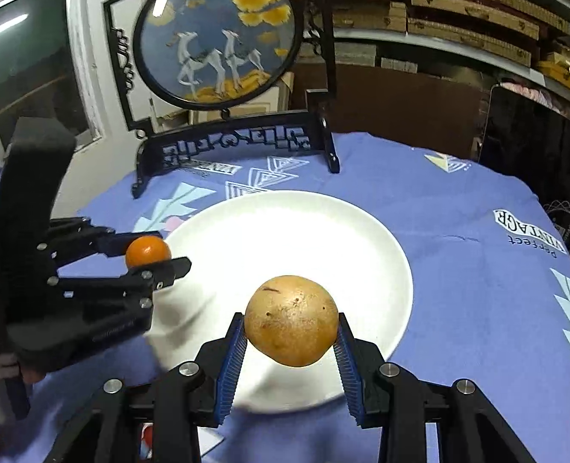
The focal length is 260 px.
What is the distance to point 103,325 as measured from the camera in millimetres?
96

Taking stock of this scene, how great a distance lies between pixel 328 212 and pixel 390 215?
0.09m

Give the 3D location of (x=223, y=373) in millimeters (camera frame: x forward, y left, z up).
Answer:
(71, 19, -43)

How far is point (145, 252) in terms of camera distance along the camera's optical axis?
0.566 feet

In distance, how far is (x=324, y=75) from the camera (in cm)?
102.8

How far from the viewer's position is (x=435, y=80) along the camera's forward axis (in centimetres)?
78.8

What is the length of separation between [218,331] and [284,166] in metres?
0.34

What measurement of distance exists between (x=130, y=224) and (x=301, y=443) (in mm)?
388

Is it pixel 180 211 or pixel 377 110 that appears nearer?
pixel 180 211

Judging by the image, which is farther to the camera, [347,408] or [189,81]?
[189,81]

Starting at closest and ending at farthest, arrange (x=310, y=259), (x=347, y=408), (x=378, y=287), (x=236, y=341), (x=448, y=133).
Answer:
(x=236, y=341) → (x=347, y=408) → (x=378, y=287) → (x=310, y=259) → (x=448, y=133)

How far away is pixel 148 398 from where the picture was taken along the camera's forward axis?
0.06m

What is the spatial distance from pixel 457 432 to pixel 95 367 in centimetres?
29.3

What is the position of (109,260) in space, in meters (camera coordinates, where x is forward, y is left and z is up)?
(0.314, 0.251, -0.036)

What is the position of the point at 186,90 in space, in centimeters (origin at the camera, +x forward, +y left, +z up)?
(40.8, 17.8, 26.1)

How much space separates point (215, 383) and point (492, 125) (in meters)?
1.10

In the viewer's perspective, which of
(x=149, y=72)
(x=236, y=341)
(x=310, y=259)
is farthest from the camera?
(x=149, y=72)

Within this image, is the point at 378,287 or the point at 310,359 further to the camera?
the point at 378,287

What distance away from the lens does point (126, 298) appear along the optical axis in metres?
0.12

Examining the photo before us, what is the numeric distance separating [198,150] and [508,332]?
0.56m

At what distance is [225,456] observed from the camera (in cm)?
13.6

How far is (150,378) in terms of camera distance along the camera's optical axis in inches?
7.30

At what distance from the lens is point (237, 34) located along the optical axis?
0.35 meters
